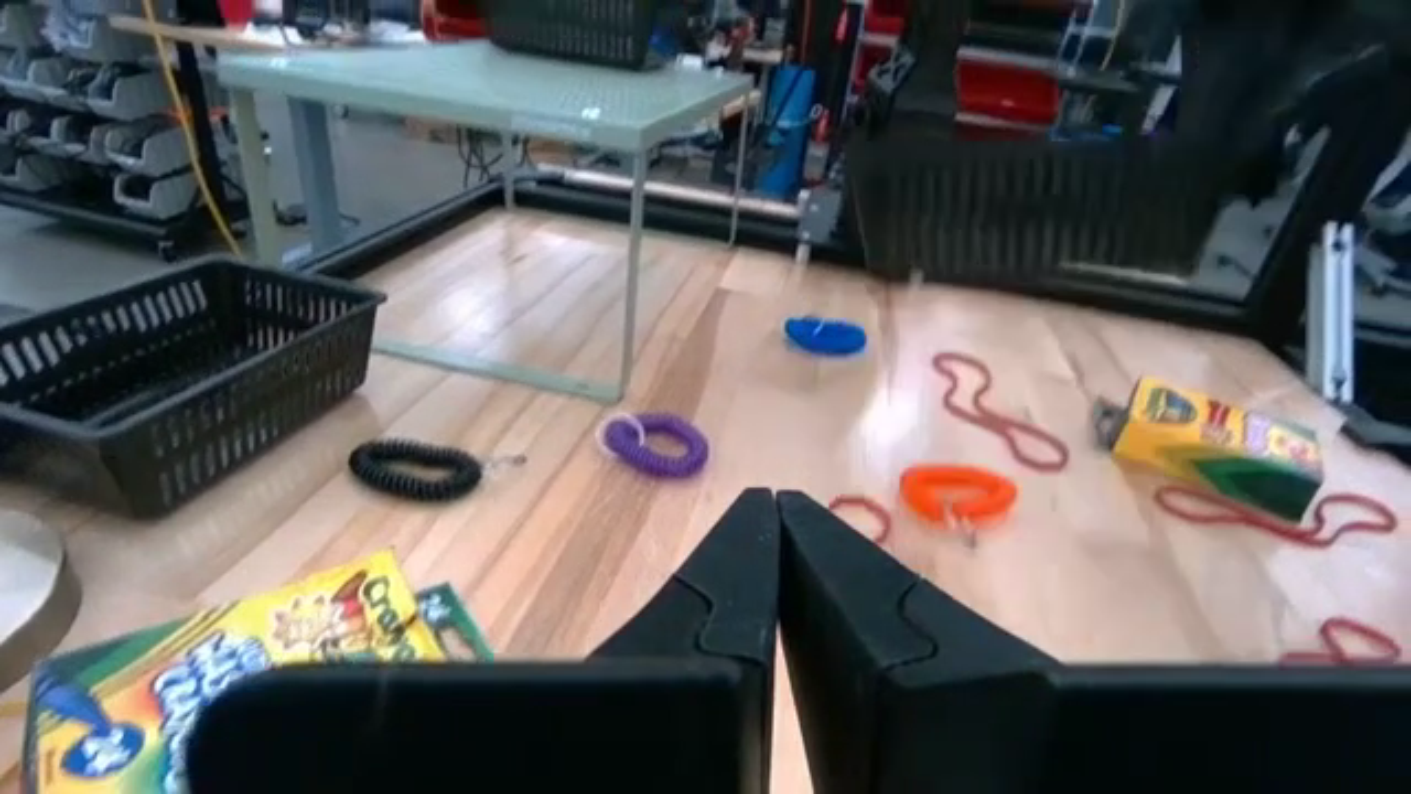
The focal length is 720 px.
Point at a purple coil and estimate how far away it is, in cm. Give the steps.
Position in the image: (625, 442)
Endpoints: (607, 445), (706, 445)
Span in the image = 706 - 607 = 99 px
Physical span ≈ 5.1 cm
Depth = focal length × physical span / span in the image = 720 × 5.1 / 99 = 37.1 cm
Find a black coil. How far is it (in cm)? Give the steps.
Position in the image: (380, 459)
Endpoints: (349, 458), (479, 482)
Span in the image = √((479 - 349)² + (482 - 458)²) = 132 px
Physical span ≈ 6.1 cm
Depth = focal length × physical span / span in the image = 720 × 6.1 / 132 = 33.3 cm
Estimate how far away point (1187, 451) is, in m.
0.404
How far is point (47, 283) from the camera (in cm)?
223.6
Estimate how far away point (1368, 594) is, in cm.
33.7
